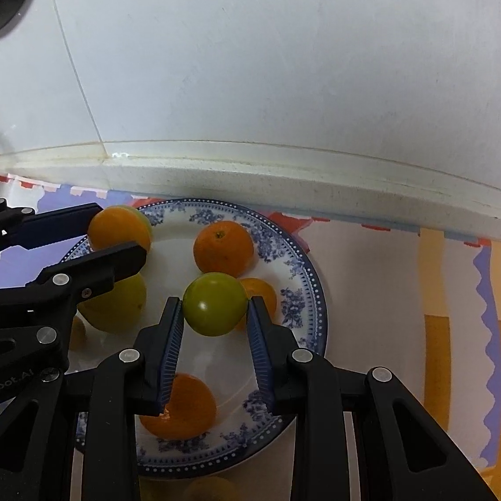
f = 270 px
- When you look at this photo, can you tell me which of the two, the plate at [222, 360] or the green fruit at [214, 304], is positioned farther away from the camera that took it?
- The plate.
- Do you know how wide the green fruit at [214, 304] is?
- Approximately 2.9 cm.
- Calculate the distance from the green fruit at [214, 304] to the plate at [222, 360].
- Approximately 6.6 cm.
